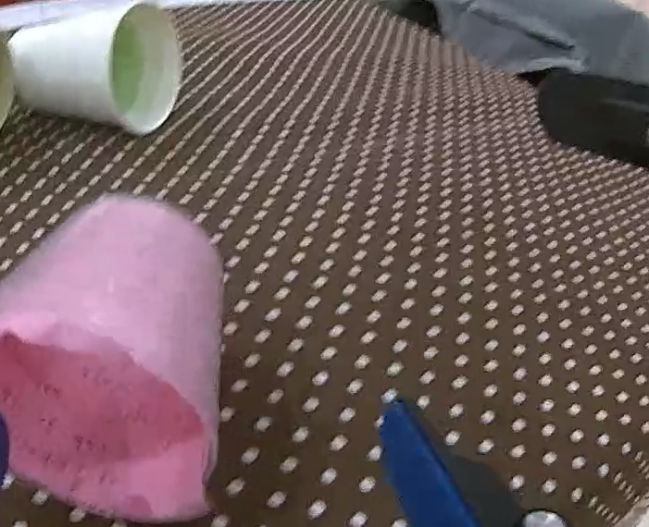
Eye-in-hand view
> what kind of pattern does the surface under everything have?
small pale dots in rows
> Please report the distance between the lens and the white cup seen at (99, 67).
0.258 metres
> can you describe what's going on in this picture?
a pink container with an open end lies on its side on a brown patterned cloth, with a pale cup tipped over behind it. a blue and black gripper tip pokes in from the bottom, and there's some grey fabric and a black object at the top right.
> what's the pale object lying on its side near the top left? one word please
cup
